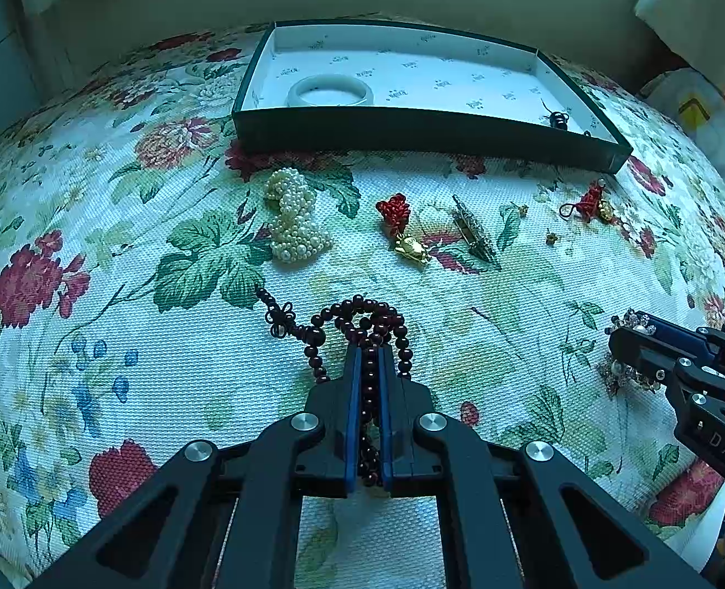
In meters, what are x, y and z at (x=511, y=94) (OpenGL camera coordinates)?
(0.156, 0.207, -0.287)

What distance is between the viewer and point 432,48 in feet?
1.034

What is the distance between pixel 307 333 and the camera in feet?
0.453

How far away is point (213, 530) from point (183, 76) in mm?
386

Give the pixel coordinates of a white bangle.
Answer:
(329,90)

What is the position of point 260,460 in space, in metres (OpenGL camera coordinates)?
(-0.022, -0.037, -0.067)

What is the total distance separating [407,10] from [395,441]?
655 millimetres

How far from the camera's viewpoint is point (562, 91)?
0.947 ft

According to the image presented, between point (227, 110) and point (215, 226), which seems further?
point (227, 110)

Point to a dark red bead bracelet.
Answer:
(364, 316)

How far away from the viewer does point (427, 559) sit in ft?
0.352

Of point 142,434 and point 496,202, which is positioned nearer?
point 142,434

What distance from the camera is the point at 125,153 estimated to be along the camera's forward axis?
0.207m

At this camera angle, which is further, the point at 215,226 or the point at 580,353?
the point at 215,226

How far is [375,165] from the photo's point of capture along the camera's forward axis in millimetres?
211

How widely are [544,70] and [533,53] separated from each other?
0.032m

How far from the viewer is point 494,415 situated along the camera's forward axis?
14.0 centimetres

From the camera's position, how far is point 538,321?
16.5cm

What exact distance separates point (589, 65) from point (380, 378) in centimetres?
87.5

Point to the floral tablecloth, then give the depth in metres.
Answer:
(94, 358), 0.134 metres
